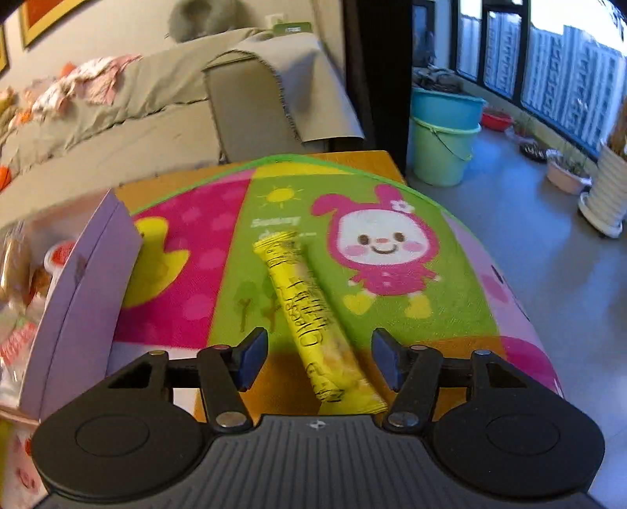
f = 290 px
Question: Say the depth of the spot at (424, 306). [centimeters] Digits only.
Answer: 17.3

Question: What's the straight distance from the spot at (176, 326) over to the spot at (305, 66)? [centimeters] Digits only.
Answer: 50.7

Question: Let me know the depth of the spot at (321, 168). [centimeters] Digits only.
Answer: 30.5

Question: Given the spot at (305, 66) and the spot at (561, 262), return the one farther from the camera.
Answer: spot at (561, 262)

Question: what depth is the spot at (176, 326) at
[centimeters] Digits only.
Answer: 18.2

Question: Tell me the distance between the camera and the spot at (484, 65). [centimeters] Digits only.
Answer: 211.1

